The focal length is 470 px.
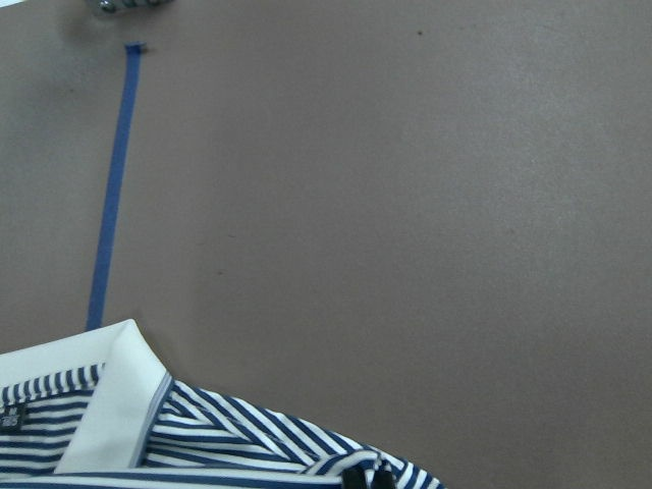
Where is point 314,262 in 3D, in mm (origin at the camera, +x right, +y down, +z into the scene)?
(-7, 10, 244)

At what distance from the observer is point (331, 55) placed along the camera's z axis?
0.918 feet

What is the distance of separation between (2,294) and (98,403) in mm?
97

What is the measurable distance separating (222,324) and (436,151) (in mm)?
144

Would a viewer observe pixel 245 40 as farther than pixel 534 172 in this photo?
Yes

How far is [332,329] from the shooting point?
0.760ft

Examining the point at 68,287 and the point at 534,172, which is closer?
the point at 534,172

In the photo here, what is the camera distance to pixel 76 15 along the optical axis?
0.331m

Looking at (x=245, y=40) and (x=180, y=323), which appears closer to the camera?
(x=180, y=323)

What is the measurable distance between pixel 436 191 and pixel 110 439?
20.7 cm

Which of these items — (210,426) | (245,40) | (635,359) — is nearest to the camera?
(635,359)

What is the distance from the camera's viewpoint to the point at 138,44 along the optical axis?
1.025 ft

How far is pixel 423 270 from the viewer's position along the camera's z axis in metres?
0.231

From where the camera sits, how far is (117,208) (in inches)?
10.97

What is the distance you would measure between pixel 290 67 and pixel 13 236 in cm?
19.8

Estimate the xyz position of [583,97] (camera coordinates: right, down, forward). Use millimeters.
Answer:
(131, -75, 241)

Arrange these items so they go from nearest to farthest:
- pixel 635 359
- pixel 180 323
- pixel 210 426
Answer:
pixel 635 359, pixel 210 426, pixel 180 323

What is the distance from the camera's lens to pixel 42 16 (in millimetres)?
339

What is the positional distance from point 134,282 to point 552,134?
0.773 ft

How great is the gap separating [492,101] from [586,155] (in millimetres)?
54

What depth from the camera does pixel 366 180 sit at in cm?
25.1

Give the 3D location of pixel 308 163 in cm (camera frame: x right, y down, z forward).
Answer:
(-1.1, -4.4, 26.2)

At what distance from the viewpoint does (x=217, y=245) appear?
0.258m
